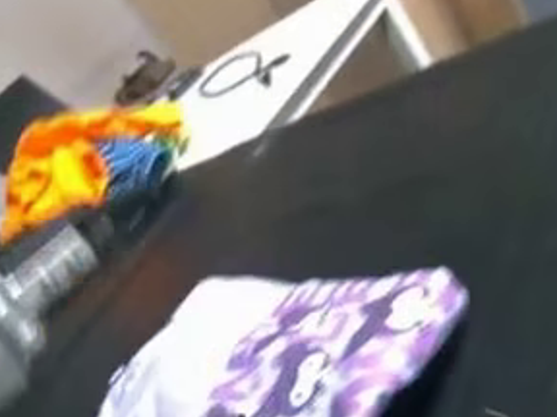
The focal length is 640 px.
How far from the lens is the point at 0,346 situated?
199 mm

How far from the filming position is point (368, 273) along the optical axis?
0.42m

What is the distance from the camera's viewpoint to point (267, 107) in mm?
985

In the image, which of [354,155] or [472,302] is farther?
[354,155]

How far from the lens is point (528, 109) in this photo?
0.45 metres

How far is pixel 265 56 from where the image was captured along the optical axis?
1239mm

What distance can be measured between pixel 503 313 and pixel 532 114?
18.4cm

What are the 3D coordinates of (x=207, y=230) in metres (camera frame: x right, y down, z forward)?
(-0.074, 0.025, 0.699)

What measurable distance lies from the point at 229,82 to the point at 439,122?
32.05 inches

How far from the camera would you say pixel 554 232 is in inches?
13.12

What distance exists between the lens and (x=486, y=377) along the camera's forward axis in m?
0.29

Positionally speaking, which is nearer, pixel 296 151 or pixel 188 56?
pixel 296 151

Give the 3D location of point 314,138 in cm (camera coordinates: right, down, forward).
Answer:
(4.0, -7.4, 69.7)

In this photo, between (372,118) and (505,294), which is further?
(372,118)

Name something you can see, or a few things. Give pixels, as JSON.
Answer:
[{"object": "T-shirt", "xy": [312, 385]}]

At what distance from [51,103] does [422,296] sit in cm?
132.9

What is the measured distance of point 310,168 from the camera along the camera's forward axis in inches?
24.94

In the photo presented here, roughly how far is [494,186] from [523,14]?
6.211ft
